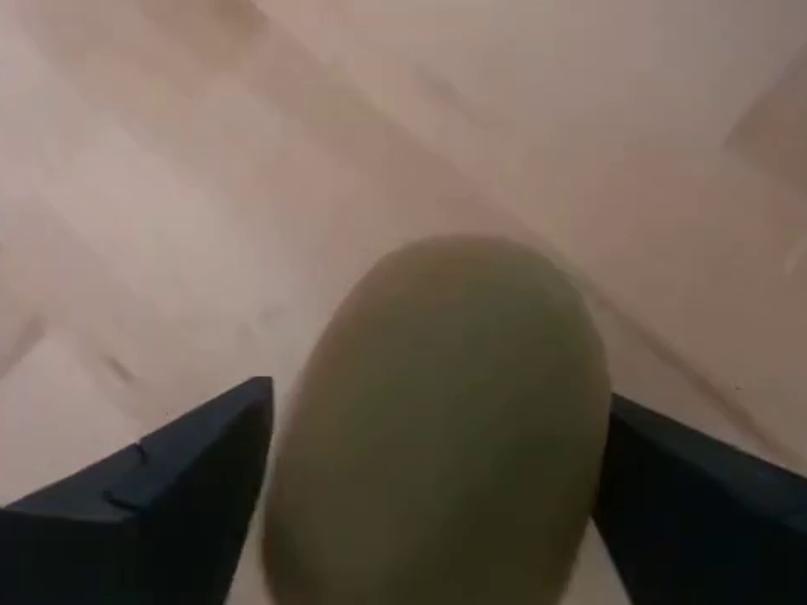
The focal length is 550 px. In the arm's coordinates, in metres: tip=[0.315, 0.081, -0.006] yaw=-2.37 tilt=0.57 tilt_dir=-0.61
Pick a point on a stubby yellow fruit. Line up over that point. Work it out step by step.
Stubby yellow fruit: pixel (439, 451)
Where the gripper would land: (430, 398)
Offset right in the image ≈ 0.002 m
Offset up in the image ≈ -0.010 m
Image right, in the arm's axes = (cos(yaw), sin(yaw)) = (cos(-2.37), sin(-2.37)) = (-0.717, -0.697)
Image up, in the arm's axes = (-sin(yaw), cos(yaw)) = (0.697, -0.717)
Move = offset right × image right + offset up × image up = 0.002 × (-0.717, -0.697) + (-0.010) × (0.697, -0.717) = (-0.008, 0.006) m
Target = tip + move = (0.315, 0.081) + (-0.008, 0.006) = (0.307, 0.087) m
Length of the move = √((-0.008)² + 0.006²) = 0.010 m
Already lined up (within 0.02 m)? 0.010 < 0.02, so yes
